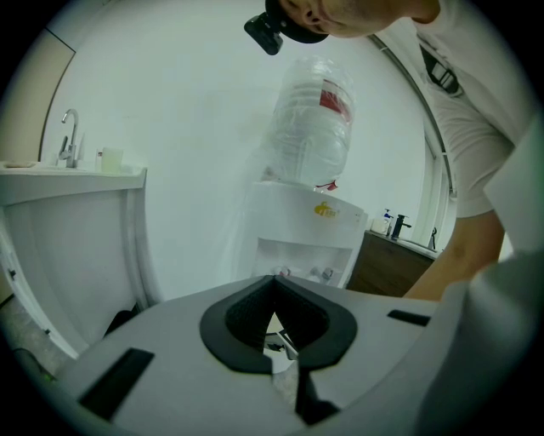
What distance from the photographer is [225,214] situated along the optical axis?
447 mm

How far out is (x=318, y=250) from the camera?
10.81 inches

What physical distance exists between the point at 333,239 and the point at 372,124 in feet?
2.628

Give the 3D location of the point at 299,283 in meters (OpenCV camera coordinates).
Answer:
(0.021, 0.053, 0.093)

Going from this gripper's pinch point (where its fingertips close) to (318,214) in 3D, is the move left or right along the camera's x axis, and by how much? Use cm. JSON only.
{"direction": "right", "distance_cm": 8.1}

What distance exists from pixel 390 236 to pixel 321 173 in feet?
2.708

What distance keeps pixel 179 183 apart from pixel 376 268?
3.495ft

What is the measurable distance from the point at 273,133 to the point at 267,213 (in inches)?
8.38

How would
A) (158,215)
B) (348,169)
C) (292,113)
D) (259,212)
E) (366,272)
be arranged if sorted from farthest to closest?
1. (366,272)
2. (348,169)
3. (158,215)
4. (292,113)
5. (259,212)

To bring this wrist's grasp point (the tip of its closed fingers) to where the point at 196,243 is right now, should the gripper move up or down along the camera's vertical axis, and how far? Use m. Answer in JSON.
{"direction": "down", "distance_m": 0.045}

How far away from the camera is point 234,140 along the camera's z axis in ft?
1.308

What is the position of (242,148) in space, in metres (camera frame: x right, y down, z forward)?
(-0.105, -0.240, 0.412)

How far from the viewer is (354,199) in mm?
608

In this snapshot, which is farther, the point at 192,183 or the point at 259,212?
the point at 192,183

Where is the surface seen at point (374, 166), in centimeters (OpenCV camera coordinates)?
(59.2, -29.6, 60.5)

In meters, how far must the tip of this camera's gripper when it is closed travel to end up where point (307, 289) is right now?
0.032

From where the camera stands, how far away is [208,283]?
487 millimetres

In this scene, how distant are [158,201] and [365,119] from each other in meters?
1.070

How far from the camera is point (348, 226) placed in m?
0.269

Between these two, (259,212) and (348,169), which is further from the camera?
(348,169)

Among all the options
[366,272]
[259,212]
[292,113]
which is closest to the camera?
[259,212]

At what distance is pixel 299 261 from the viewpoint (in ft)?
0.881

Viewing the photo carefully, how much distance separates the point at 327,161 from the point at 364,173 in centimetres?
49.1

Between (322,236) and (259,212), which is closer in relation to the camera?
(259,212)

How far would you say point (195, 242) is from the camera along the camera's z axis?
0.438m

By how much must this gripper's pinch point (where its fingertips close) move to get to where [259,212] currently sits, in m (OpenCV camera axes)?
(-0.030, -0.061, 0.109)

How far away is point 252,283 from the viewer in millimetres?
95
